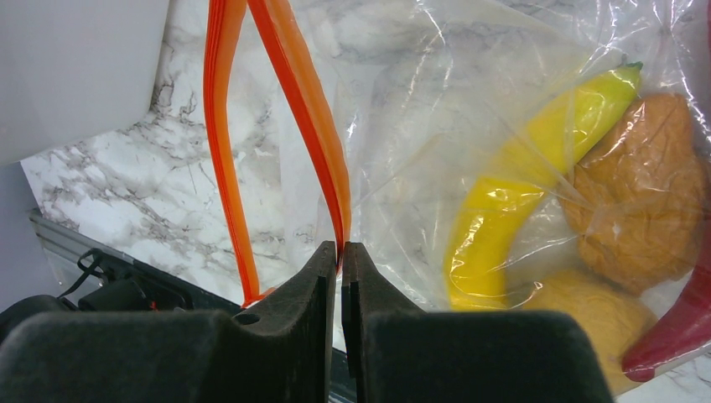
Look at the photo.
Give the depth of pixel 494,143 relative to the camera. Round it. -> Pixel 494,143 sits about 20 centimetres away.
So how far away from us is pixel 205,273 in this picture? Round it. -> Looks like 39 centimetres.
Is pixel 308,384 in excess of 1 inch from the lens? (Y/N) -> Y.
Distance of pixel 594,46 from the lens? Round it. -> Depth: 16 centimetres.
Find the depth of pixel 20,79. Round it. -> The depth is 21 centimetres.
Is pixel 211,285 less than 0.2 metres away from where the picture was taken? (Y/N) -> N.
